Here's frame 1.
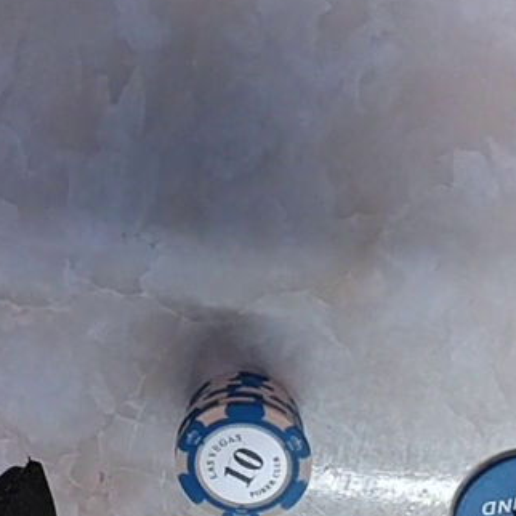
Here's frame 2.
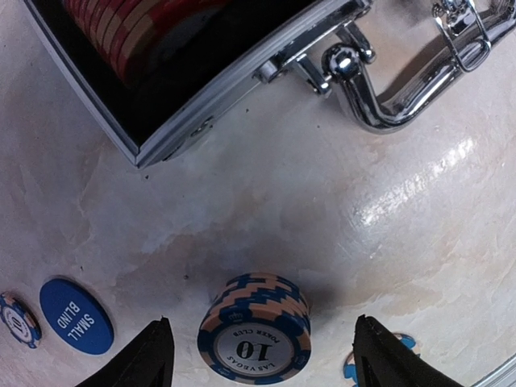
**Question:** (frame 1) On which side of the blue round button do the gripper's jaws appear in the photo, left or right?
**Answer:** left

